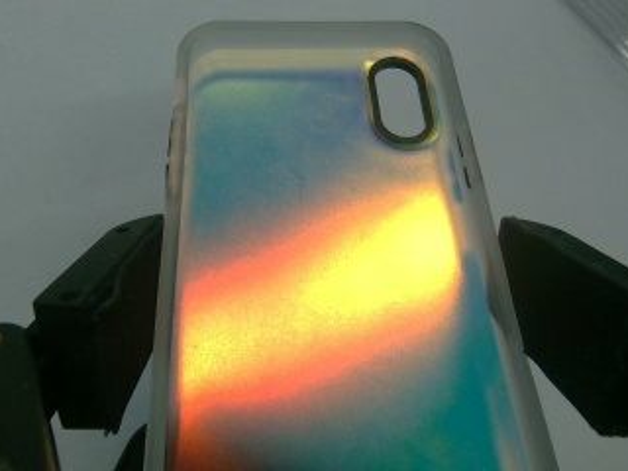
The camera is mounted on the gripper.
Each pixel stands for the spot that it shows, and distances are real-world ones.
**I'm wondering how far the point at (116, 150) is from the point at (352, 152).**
12.0 cm.

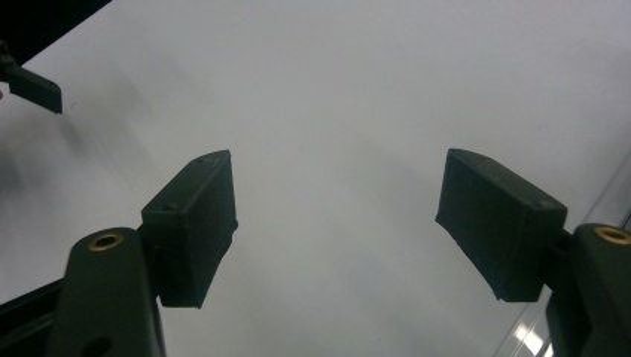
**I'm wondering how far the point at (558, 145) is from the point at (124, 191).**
31.7 cm.

